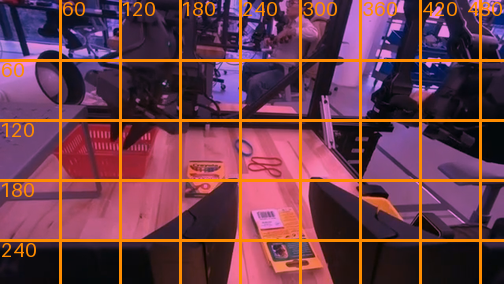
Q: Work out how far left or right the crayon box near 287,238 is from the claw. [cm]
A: Right 3.9 cm
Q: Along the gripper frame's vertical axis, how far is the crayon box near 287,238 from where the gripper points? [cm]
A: Down 20.1 cm
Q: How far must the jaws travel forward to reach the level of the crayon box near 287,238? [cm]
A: 20.7 cm
